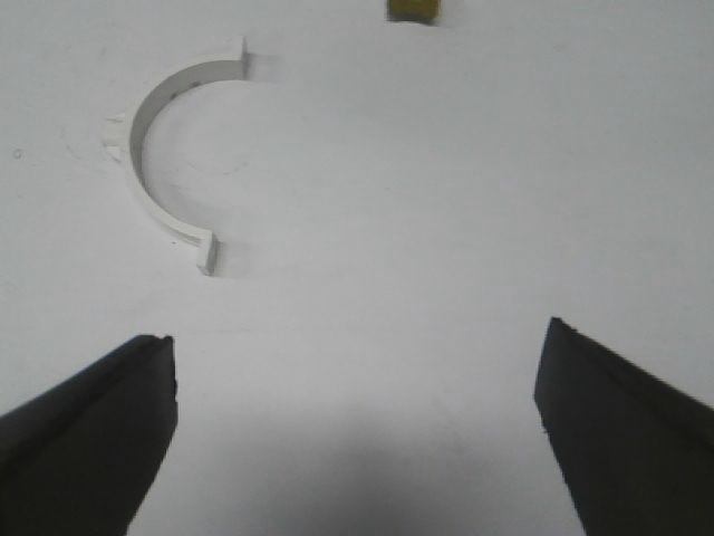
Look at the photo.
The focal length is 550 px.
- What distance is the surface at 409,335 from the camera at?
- 12.3 in
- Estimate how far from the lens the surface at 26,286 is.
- 12.0 in
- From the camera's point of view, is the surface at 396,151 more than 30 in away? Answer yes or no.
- no
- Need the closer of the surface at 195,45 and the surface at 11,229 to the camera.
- the surface at 11,229
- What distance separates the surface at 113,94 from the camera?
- 13.6 in
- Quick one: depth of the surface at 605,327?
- 12.6 in
